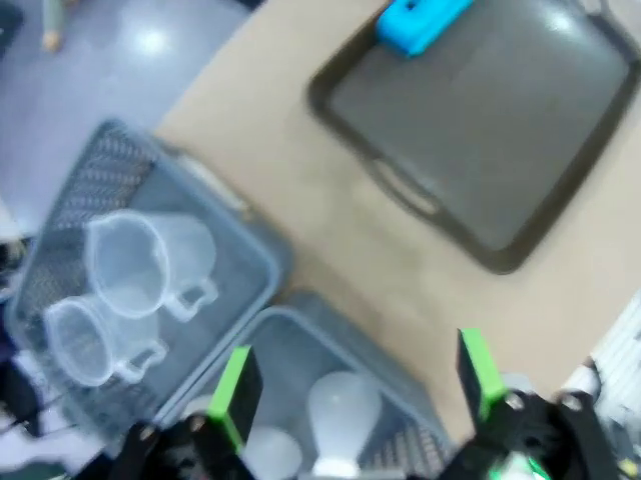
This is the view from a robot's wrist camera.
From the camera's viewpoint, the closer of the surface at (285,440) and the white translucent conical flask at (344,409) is the white translucent conical flask at (344,409).
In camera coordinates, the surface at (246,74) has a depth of 38.2 cm.
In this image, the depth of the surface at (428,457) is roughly 30.5 cm.
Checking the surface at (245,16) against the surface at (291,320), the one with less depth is the surface at (291,320).
